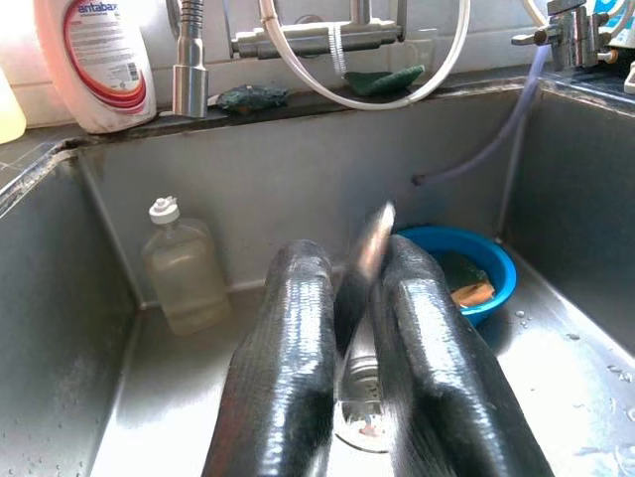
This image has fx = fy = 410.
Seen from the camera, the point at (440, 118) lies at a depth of 46.1cm.
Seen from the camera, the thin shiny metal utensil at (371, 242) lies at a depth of 8.7cm.
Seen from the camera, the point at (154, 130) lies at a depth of 41.2cm.
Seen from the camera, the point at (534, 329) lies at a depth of 43.4cm.
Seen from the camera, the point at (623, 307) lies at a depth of 38.7cm.
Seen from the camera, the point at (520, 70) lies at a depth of 47.7cm.
